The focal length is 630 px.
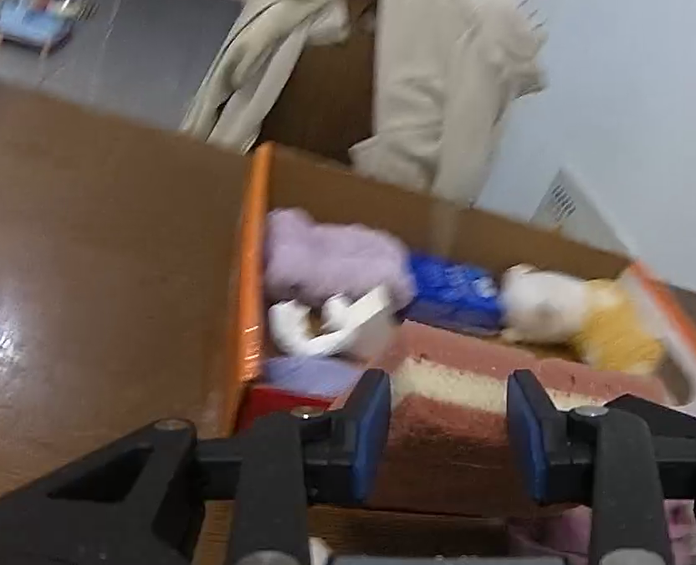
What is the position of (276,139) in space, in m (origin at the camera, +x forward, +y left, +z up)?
(1.049, 0.126, 0.241)

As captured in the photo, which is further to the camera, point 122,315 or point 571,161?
point 571,161

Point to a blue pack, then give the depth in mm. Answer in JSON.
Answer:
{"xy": [456, 286], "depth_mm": 443}

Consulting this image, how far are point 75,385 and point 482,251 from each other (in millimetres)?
319

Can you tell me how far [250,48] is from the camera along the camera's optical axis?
3.070 feet

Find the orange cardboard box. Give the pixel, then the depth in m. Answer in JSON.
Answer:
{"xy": [251, 261], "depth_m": 0.299}

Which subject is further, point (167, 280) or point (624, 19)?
point (624, 19)

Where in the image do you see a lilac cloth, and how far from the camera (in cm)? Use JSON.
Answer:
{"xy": [330, 252], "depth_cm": 39.7}

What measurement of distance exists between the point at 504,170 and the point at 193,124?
1.079 metres

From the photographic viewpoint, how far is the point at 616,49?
1.385 metres

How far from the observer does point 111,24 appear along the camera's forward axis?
288.8cm

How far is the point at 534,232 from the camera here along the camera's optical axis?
482 millimetres

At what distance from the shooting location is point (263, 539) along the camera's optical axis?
70 mm

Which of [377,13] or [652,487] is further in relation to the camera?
[377,13]

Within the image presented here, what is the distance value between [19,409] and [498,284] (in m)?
0.364

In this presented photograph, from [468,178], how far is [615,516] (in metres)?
1.039

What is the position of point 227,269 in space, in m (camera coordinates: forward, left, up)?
(0.410, 0.080, 0.008)

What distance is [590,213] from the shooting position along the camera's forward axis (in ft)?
4.436

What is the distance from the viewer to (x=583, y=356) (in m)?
0.447

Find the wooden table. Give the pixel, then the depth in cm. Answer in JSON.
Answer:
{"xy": [79, 194], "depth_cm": 41.1}

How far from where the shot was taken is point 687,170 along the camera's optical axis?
1.072 metres
